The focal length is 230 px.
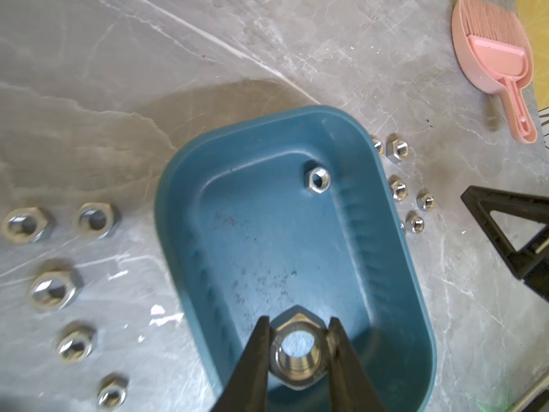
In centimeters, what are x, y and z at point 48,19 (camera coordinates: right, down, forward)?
(-16.9, -13.2, 18.5)

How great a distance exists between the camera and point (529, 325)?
1.037ft

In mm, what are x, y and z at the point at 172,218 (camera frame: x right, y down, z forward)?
(-63, 7, 150)

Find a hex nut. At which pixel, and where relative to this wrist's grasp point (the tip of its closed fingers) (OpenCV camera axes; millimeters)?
[285, 368], offset (-4, 8, -10)

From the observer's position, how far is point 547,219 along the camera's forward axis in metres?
0.160

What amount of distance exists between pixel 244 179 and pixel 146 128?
8.7 centimetres

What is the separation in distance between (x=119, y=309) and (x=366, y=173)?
220mm

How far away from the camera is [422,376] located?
0.608ft

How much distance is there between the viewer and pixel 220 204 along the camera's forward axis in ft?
0.678

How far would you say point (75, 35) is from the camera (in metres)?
0.188

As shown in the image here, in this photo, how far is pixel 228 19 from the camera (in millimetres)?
219

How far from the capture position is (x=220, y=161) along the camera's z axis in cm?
19.2

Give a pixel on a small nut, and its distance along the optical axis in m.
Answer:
(316, 181), 0.225 m

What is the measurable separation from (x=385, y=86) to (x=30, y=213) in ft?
1.126

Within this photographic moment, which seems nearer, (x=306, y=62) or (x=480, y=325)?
(x=306, y=62)

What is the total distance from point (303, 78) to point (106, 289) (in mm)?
247

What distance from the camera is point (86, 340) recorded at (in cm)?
17.7

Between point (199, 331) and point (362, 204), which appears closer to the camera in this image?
point (199, 331)

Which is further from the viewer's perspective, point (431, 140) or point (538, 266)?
point (431, 140)
